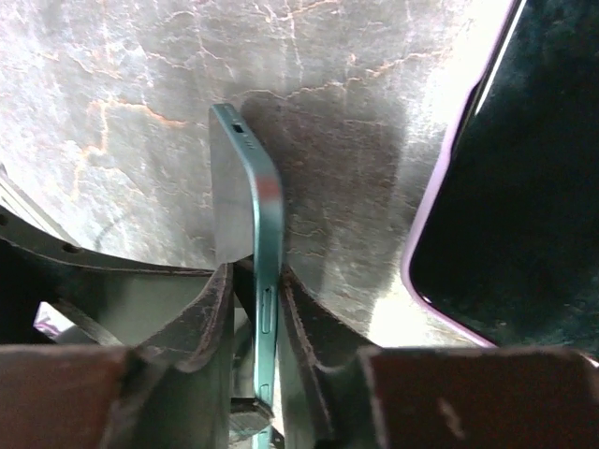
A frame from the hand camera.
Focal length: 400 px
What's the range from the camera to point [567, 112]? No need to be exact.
Roughly 8 cm from the viewpoint.

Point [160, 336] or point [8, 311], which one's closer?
Point [160, 336] is in front.

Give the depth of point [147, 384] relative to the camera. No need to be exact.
Depth: 4 cm.

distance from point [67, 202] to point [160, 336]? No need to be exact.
My estimate is 32 cm.

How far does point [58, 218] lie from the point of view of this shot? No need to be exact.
38 cm from the camera.

